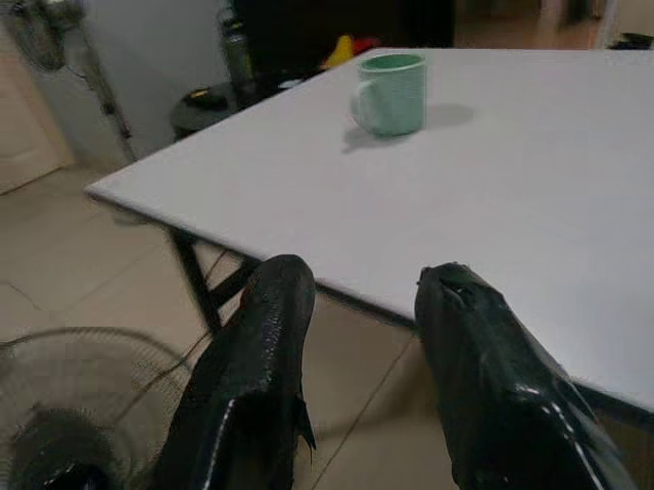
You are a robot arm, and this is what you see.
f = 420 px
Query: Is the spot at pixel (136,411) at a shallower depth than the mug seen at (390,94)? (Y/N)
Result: N.
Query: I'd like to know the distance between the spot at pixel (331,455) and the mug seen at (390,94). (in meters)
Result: As the crow flies, the spot at pixel (331,455) to the mug seen at (390,94) is 0.723 m.
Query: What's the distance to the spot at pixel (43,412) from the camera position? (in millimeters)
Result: The distance between the lens and the spot at pixel (43,412) is 608 mm.
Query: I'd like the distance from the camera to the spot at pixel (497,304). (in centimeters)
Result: The spot at pixel (497,304) is at a depth of 7.1 cm.
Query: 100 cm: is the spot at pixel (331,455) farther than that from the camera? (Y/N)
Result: N.
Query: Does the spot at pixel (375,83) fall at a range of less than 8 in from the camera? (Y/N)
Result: N.
